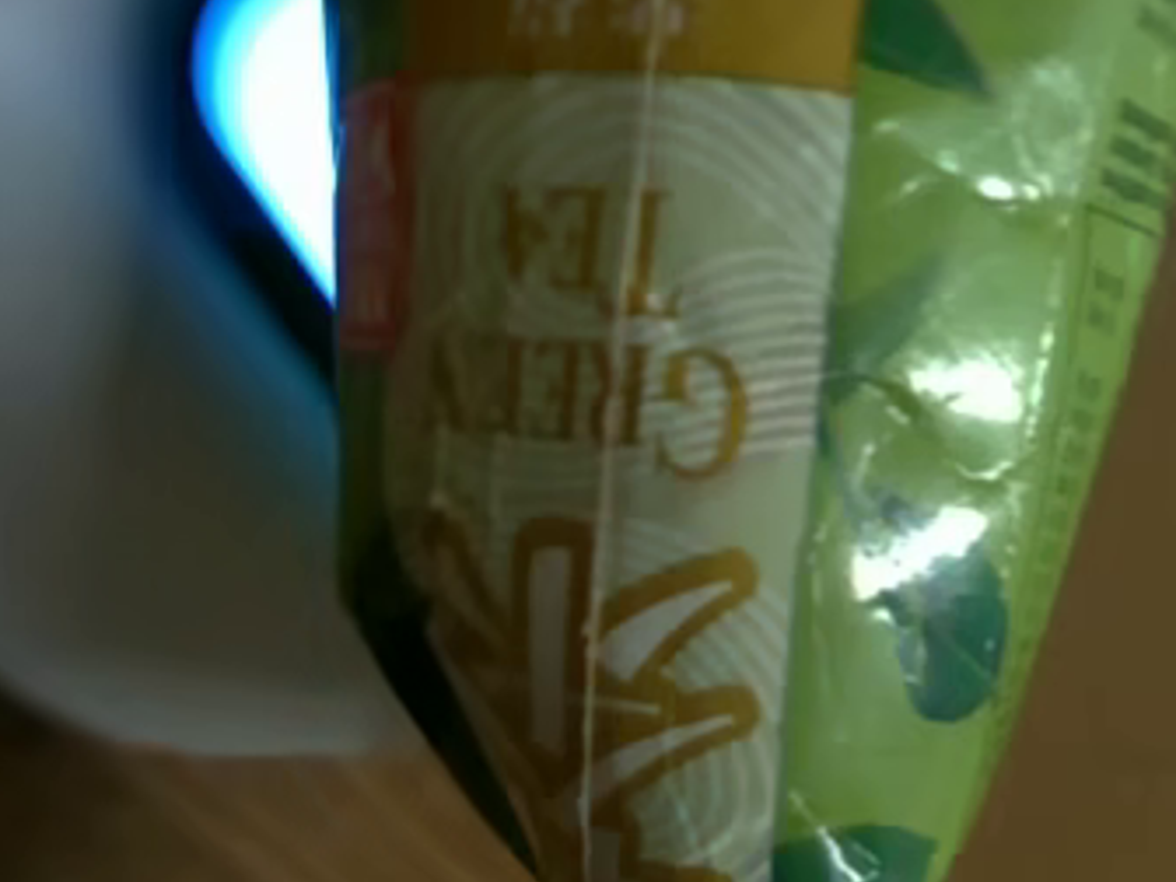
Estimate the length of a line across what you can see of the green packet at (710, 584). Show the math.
Actual size ≈ 4.7 cm
Edges: (344, 584), (1058, 584)
Apparent size = 1058 − 344 = 714 px
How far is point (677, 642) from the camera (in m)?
0.064
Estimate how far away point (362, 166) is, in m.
0.068
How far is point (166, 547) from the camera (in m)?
0.150
